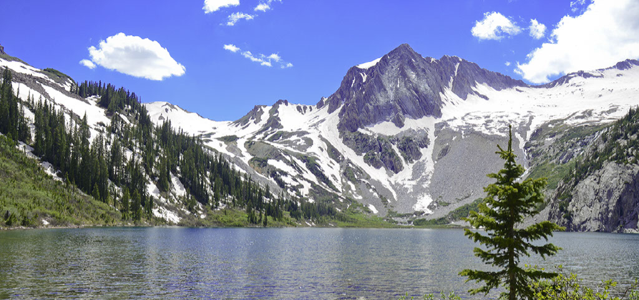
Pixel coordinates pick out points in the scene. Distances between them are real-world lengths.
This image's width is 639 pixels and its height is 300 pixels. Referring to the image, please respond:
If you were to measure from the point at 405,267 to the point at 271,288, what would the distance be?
29753 millimetres

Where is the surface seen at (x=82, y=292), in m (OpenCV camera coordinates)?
(-24.35, 14.60, 42.12)

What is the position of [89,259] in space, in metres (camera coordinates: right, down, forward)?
(-36.10, 17.09, 64.31)

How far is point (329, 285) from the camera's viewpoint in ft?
173

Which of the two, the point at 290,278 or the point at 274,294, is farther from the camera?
the point at 290,278

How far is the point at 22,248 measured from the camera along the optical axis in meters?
69.5

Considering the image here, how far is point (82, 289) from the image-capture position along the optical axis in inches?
1700

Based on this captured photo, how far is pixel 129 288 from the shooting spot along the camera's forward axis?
45.4m

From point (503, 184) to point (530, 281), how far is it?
6939mm

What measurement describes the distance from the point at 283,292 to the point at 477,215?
2891 cm

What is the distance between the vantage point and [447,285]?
5409 centimetres

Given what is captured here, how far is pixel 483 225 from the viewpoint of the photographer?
24.7 m

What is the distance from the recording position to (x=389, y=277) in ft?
194

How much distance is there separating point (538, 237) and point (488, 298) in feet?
90.9

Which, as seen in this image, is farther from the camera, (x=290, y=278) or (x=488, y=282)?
(x=290, y=278)

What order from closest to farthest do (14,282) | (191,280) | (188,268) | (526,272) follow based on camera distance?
1. (526,272)
2. (14,282)
3. (191,280)
4. (188,268)

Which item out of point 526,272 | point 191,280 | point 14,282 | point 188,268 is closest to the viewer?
point 526,272

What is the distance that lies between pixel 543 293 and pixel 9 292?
150 ft

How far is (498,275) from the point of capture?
79.9ft

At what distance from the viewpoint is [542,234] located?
77.7 feet

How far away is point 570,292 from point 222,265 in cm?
5569

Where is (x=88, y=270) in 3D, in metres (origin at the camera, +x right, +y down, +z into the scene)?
(-30.43, 15.93, 54.06)

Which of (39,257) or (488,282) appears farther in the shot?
(39,257)
